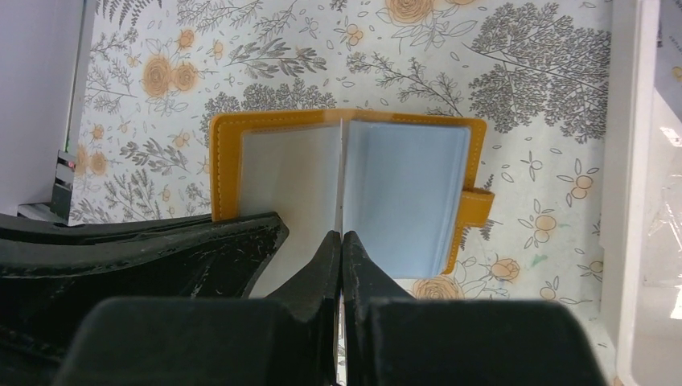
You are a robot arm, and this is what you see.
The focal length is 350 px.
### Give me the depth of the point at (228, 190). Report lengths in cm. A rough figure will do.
~15 centimetres

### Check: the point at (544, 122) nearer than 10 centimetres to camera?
no

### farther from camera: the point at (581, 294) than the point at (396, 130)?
yes

